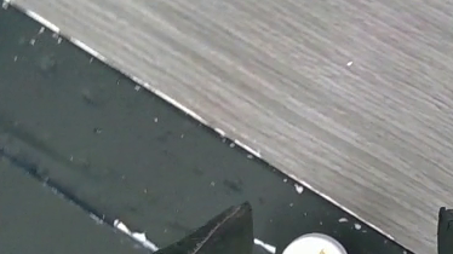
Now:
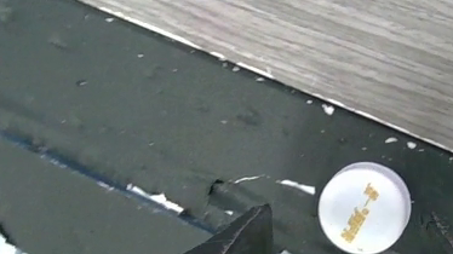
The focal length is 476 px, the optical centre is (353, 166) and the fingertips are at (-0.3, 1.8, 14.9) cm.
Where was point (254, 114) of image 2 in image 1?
[239, 182]
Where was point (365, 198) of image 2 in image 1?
out of view
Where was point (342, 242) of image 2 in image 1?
out of view
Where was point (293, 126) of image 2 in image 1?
[269, 197]
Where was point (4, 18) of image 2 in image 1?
[45, 68]
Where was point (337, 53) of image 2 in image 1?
[313, 148]
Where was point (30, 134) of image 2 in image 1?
[36, 164]
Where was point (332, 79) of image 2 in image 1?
[306, 166]
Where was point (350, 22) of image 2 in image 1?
[328, 128]
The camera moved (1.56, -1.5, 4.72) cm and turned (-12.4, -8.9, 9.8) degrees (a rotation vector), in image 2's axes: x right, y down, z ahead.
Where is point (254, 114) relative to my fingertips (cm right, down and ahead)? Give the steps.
Match in image 1: (239, 182)
Lens distortion: small
Without the rotation = (239, 182) rotated by (12.4, 8.9, -9.8) degrees = (309, 92)
Disparity in x = 309 - 254 = 55 px
Pixels from centre = 309 - 353 = -44 px
Depth = (focal length * move right - pixels from centre * move ahead) / disparity = (476 * 1.56 - (-44) * 4.72) / 55 = (742.56 - (-207.68)) / 55 = 950.24 / 55 = 17.3 cm
Right of the camera = (x - centre x) * depth / focal length = (254 - 353) * 17.3 / 476 = -3.6 cm
Down from the camera = (y - centre y) * depth / focal length = (114 - 166) * 17.3 / 476 = -1.9 cm
Offset = (right, down, depth) - fingertips = (-3.6, -1.9, 17.3) - (-0.3, 1.8, 14.9) = (-3.3, -3.7, 2.4) cm
If I closed now, would that point be between the fingertips? no
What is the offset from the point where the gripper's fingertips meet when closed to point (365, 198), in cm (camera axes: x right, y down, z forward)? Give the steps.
Match in image 1: out of view, so can't triangulate
Estimated depth ≈ 15.5 cm
Right of the camera = (x - centre x) * depth / focal length = (365 - 353) * 15.5 / 476 = 0.4 cm
Down from the camera = (y - centre y) * depth / focal length = (198 - 166) * 15.5 / 476 = 1.0 cm
Offset = (right, down, depth) - fingertips = (0.4, 1.0, 15.5) - (-0.3, 1.8, 14.9) = (0.7, -0.8, 0.6) cm
If I closed now, would that point be between the fingertips? maybe
